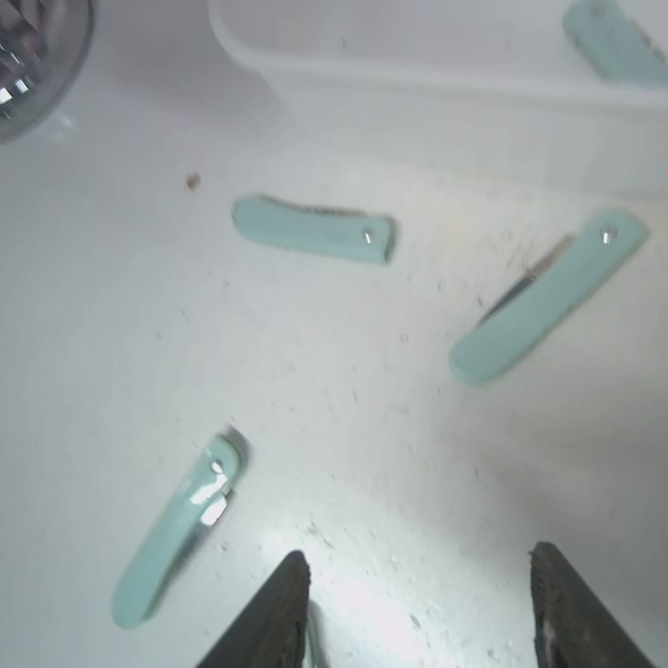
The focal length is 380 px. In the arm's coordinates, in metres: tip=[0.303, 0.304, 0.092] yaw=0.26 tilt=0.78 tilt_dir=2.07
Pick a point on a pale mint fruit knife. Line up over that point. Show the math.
Pale mint fruit knife: at (562, 279)
Spot straight below the gripper: (430, 524)
Error right in the image: about 0.064 m
Error up in the image: about 0.099 m
Image right, in the arm's axes = (cos(yaw), sin(yaw)) = (cos(0.26), sin(0.26)) = (0.966, 0.257)
Image up, in the arm's axes = (-sin(yaw), cos(yaw)) = (-0.257, 0.966)
Move = error right * image right + error up * image up = 0.064 * (0.966, 0.257) + 0.099 * (-0.257, 0.966) = (0.036, 0.112) m
Target = tip + move = (0.303, 0.304) + (0.036, 0.112) = (0.339, 0.416) m
Distance to move = sqrt(0.036^2 + 0.112^2) = 0.118 m
Lined up to begin with (within 0.02 m)? 0.118 >= 0.02, so no
